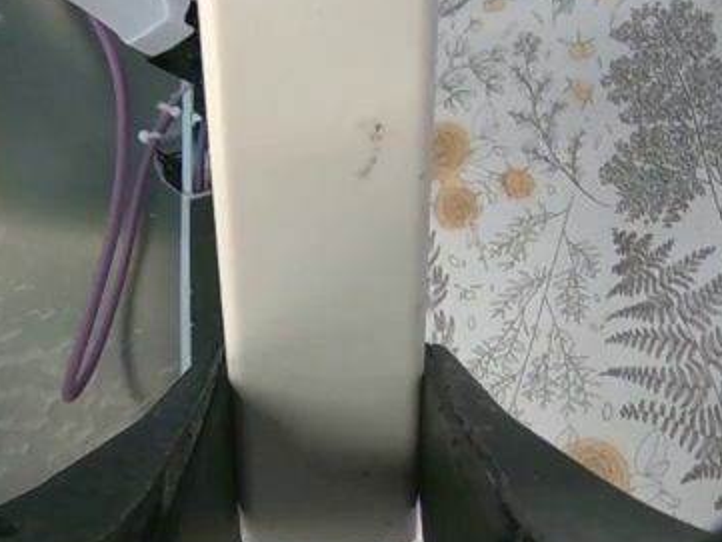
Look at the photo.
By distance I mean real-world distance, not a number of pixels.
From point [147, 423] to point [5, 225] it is 609 millimetres.
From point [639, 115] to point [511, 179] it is 82 millimetres.
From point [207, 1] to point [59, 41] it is 661 millimetres.
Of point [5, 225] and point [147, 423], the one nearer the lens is point [147, 423].
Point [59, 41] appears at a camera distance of 699 millimetres.
